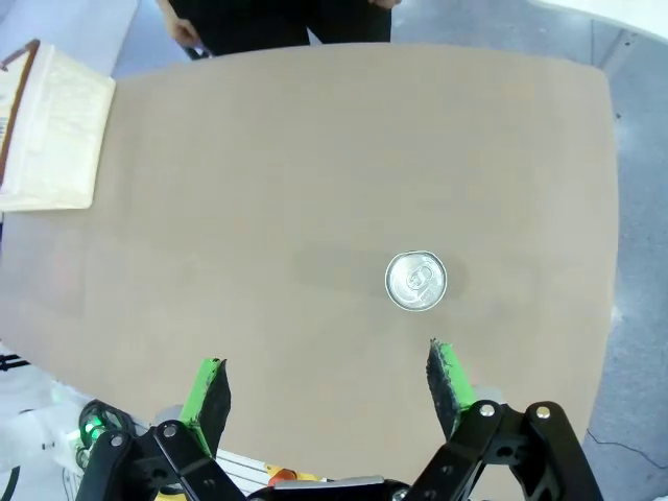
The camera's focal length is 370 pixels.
narrower than 2.2 cm, the can seen at (415, 276)?
No.
What's the camera depth reading for the can seen at (415, 276)? I need it in centimeters. Just the number.
31.2
